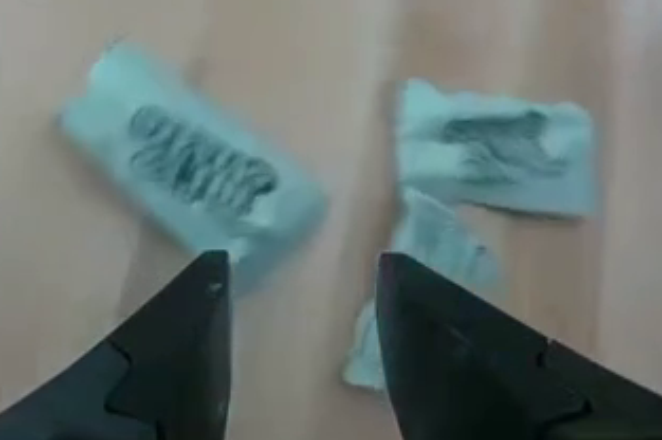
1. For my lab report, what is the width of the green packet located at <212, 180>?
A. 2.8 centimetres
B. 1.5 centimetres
A
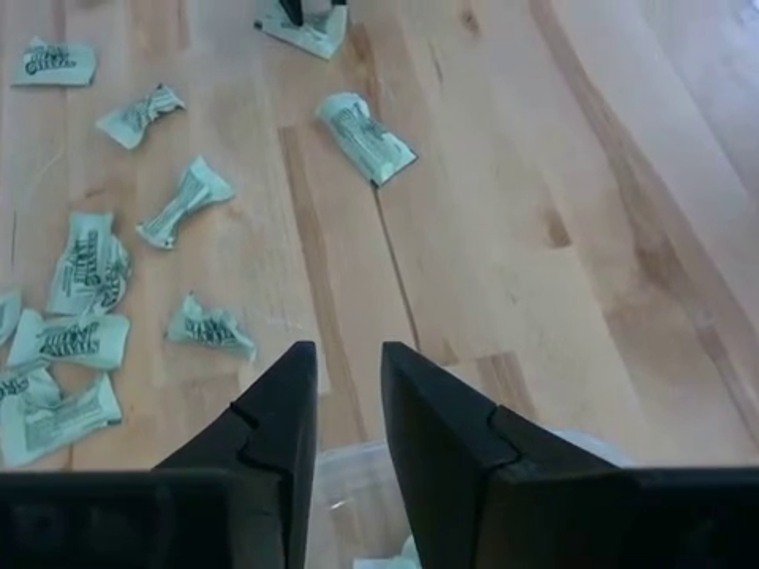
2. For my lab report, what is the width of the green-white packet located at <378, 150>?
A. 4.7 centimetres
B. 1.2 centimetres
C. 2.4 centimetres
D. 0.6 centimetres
C
